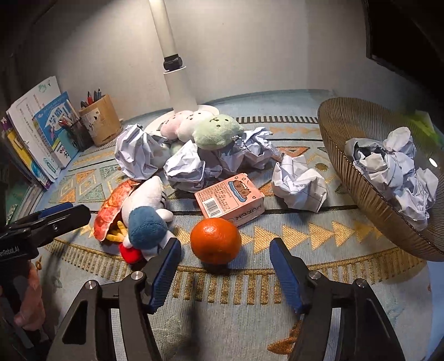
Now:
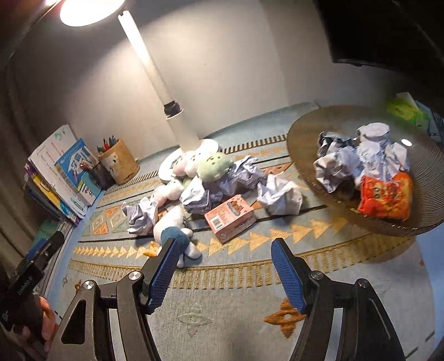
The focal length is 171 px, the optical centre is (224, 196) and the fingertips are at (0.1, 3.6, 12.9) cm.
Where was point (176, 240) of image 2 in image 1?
[150, 229]
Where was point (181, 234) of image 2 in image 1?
[155, 218]
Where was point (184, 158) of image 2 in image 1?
[178, 117]
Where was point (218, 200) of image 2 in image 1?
[214, 176]
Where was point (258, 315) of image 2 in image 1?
[259, 342]
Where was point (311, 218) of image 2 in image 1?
[332, 220]
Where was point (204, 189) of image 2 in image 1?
[199, 159]
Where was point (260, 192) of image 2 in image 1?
[280, 175]
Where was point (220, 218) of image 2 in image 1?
[218, 201]
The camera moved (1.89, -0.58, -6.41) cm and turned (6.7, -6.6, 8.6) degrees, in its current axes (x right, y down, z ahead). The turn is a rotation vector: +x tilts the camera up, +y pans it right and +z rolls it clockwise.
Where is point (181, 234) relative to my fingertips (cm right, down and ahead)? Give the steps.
Same point in image 1: (155, 218)
Lens distortion: too large to triangulate
Depth ≈ 20.0 cm
Right of the camera ≈ -5.2 cm
Down from the camera ≈ 4.7 cm
From the fingertips = (right, down, depth) - fingertips = (-5.2, 4.7, 20.0) - (0.1, 3.6, 12.9) = (-5.3, 1.1, 7.1) cm
Between the fingers? no
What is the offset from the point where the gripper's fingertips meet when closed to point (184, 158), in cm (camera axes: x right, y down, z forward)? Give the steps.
Same point in image 1: (178, 117)
Lens distortion: too large to triangulate
Depth ≈ 27.6 cm
Right of the camera ≈ -6.6 cm
Down from the camera ≈ -6.2 cm
From the fingertips = (right, down, depth) - fingertips = (-6.6, -6.2, 27.6) - (0.1, 3.6, 12.9) = (-6.7, -9.8, 14.7) cm
Between the fingers? no
